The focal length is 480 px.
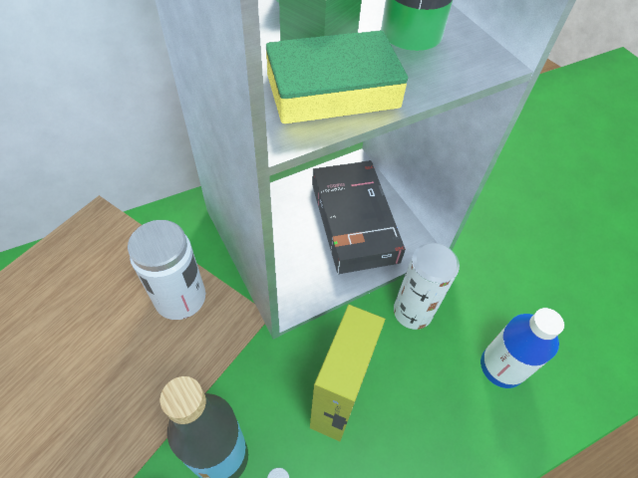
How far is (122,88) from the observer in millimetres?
830

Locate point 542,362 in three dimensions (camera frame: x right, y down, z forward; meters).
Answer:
(0.243, 0.135, 0.525)

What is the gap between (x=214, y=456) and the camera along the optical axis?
1.346 ft

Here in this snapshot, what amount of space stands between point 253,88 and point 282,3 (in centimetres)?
16.4

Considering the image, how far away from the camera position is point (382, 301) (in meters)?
0.66

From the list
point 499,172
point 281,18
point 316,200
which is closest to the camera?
point 281,18

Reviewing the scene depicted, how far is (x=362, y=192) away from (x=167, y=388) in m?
0.43

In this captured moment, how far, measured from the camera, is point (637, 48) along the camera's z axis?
217.3 centimetres

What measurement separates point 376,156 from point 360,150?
0.04 metres

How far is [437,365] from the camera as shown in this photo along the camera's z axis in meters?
0.61

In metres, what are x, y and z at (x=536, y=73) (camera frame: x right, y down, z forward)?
(0.200, -0.152, 0.443)

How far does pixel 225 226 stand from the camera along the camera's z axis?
2.022 feet

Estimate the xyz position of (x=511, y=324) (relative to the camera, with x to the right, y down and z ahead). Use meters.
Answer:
(0.215, 0.095, 0.539)

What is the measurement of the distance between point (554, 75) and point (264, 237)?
0.80 metres

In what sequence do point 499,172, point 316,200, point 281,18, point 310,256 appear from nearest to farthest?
point 281,18 < point 310,256 < point 316,200 < point 499,172

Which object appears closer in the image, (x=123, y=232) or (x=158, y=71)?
(x=123, y=232)

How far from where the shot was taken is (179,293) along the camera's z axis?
1.878 feet

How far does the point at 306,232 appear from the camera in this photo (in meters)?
0.71

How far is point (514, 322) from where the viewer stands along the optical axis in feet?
1.76

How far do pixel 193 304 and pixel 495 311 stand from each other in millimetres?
402

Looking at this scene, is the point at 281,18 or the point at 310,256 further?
the point at 310,256

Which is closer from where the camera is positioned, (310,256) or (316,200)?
(310,256)

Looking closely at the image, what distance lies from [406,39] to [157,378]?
1.543 feet
